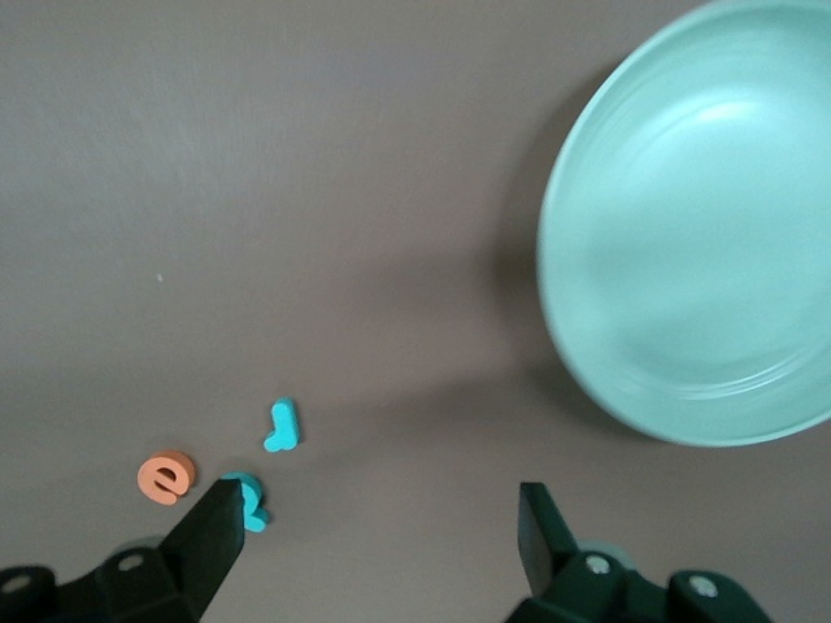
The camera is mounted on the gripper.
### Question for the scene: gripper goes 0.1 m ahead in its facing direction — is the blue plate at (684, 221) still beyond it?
no

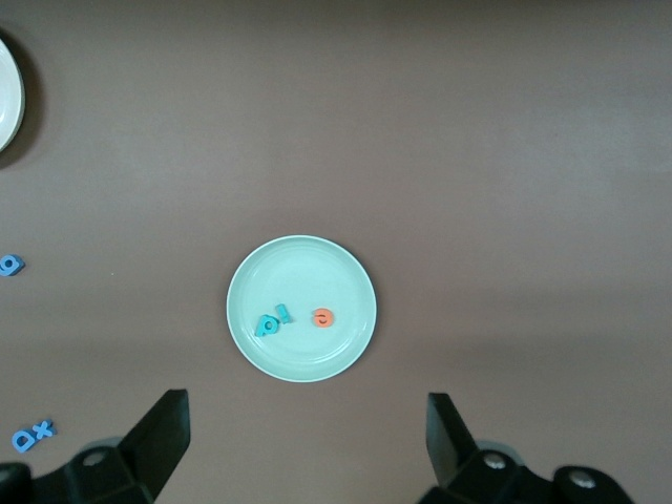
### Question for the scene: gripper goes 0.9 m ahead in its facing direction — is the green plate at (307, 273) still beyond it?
no

